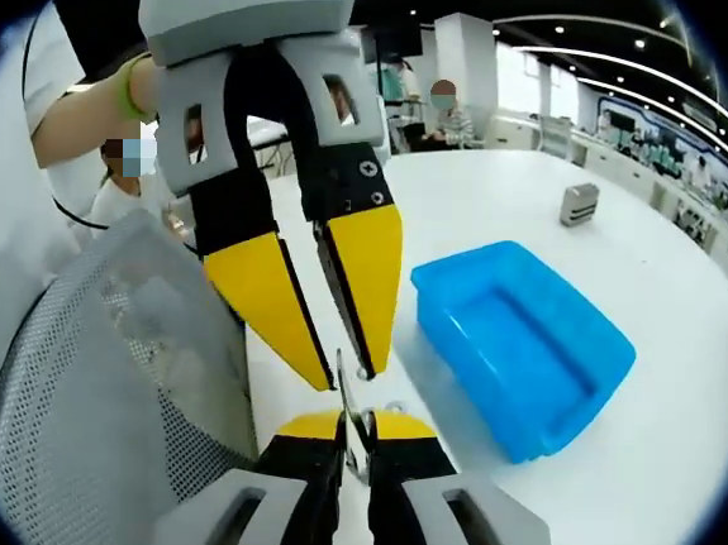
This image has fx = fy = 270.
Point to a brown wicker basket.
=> brown wicker basket not visible
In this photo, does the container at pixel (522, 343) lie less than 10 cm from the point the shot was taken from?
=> no
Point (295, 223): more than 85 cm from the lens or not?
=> no
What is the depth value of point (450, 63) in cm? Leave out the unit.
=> 298.4
